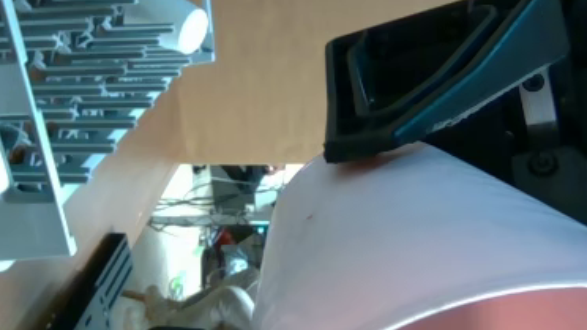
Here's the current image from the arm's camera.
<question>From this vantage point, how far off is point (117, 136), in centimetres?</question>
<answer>52.1cm</answer>
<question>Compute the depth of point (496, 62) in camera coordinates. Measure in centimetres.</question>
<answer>14.7cm</answer>
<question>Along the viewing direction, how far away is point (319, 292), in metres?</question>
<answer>0.079m</answer>
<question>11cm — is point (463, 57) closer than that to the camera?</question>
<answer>no</answer>
